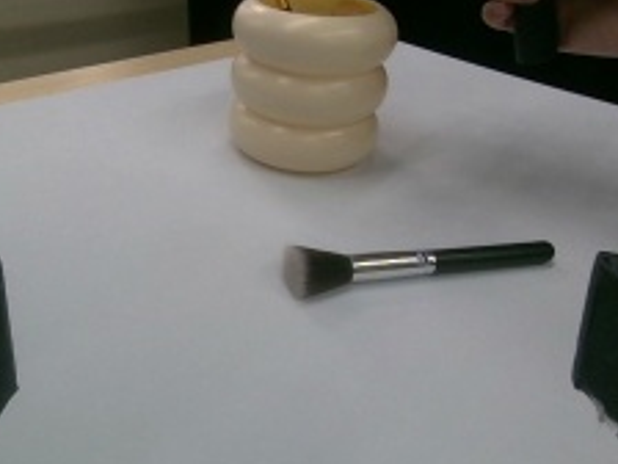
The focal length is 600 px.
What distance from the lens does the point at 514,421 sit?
237 millimetres

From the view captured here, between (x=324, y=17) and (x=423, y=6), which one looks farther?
(x=423, y=6)

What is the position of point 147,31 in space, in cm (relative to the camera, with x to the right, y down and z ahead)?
(-48.6, -60.1, 174.8)

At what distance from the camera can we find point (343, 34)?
34.1 centimetres

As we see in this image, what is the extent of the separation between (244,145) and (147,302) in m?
0.159

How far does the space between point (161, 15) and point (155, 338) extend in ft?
5.617

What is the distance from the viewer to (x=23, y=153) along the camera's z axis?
36.9cm

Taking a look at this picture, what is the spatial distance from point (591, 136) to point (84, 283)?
414 mm

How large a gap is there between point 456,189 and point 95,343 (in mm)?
253

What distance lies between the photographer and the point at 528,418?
24.0cm

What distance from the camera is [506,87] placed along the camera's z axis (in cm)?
59.1

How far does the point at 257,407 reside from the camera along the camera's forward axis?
223mm

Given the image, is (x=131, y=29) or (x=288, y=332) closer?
(x=288, y=332)

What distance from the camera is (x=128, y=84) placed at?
0.498m

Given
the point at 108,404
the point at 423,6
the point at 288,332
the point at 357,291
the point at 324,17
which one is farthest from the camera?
the point at 423,6

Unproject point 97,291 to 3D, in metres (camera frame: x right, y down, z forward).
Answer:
(-0.097, 0.027, 0.265)

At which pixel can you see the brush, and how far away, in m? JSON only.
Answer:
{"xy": [412, 263], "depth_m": 0.303}

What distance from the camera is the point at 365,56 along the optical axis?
353mm
